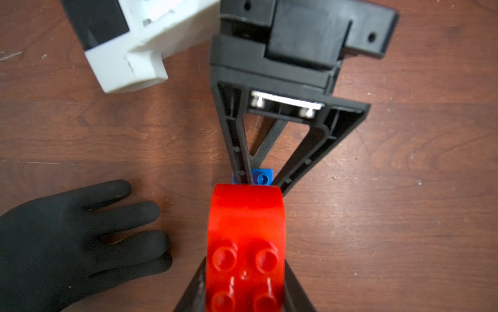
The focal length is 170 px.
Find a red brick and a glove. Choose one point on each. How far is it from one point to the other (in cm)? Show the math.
Red brick: pixel (245, 216), depth ≈ 7.8 cm
Glove: pixel (80, 237), depth ≈ 16.1 cm
Offset in the image plane ≈ 15.9 cm
Depth offset = 16.1 − 7.8 = 8.3 cm
Total distance = √(offset in the image plane² + depth offset²) = √(15.9² + 8.3²) = 17.9 cm
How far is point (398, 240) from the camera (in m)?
0.174
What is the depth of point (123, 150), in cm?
18.5
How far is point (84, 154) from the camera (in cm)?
18.7
